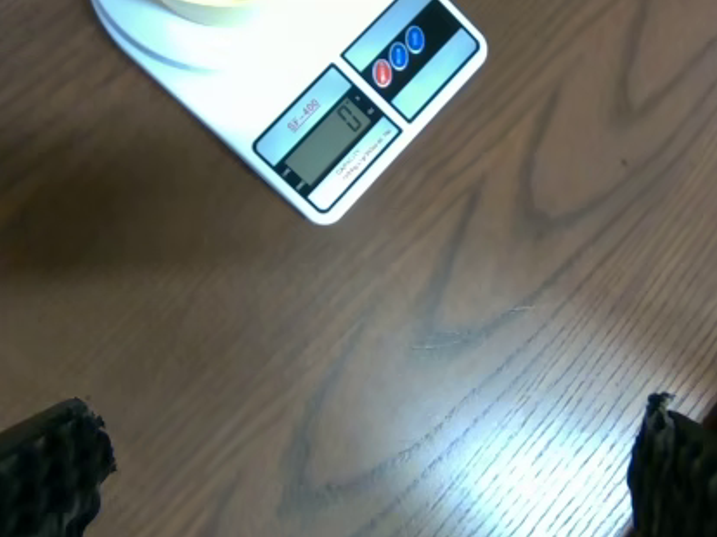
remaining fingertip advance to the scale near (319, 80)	252 millimeters
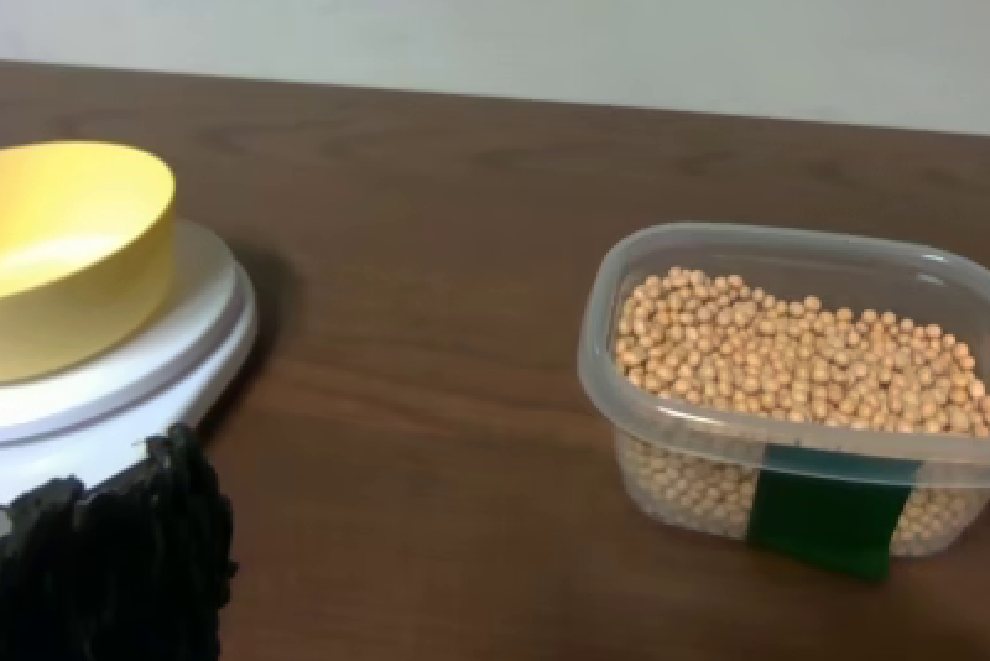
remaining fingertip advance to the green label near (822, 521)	128 millimeters
